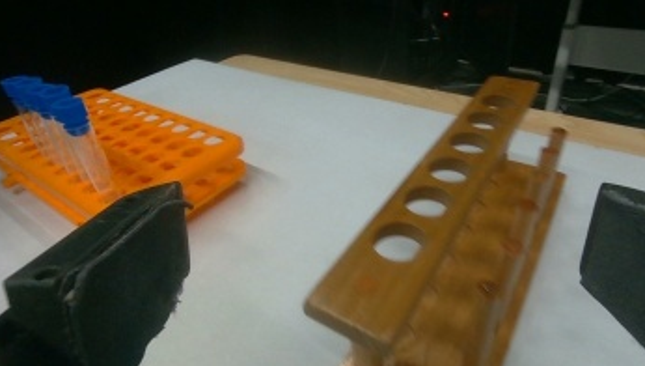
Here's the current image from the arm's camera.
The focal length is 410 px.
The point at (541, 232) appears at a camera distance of 259 mm.
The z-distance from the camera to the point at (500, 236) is 258 mm.
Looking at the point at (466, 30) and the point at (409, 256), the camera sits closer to the point at (409, 256).
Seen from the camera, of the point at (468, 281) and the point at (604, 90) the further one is the point at (604, 90).
